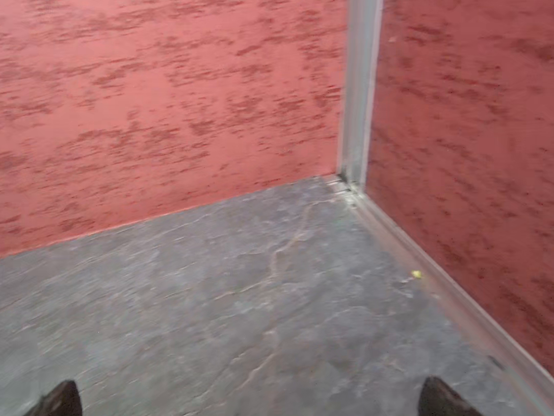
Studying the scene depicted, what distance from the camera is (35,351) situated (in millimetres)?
347

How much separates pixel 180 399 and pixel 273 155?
36.7cm

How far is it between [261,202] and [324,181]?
0.113 m

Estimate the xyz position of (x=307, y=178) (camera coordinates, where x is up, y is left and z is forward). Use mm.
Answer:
(46, -47, 580)

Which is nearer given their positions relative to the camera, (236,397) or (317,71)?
(236,397)

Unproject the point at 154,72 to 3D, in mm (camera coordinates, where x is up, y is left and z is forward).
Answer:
(168, 164, 439)

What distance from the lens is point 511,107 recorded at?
342 millimetres

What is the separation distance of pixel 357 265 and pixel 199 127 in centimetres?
28.3

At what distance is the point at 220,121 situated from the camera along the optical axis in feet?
1.659

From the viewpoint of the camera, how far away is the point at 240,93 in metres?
0.495

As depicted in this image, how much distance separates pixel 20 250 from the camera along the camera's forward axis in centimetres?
49.7

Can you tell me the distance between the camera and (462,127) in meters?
0.400

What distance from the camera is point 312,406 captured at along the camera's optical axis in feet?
0.993

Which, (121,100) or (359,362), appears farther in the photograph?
(121,100)

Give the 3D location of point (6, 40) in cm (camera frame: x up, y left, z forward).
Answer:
(18.0, 31.0, 36.3)

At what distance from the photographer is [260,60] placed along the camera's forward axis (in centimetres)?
48.3

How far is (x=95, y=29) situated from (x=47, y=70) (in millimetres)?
76

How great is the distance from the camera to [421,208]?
497 millimetres

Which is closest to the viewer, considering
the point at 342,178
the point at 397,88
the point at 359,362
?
the point at 359,362

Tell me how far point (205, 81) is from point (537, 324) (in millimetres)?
460

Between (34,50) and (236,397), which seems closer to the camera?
(236,397)

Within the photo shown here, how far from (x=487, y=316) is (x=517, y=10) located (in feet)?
0.985

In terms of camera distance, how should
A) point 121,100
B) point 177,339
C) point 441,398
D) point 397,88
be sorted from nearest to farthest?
point 441,398 → point 177,339 → point 121,100 → point 397,88
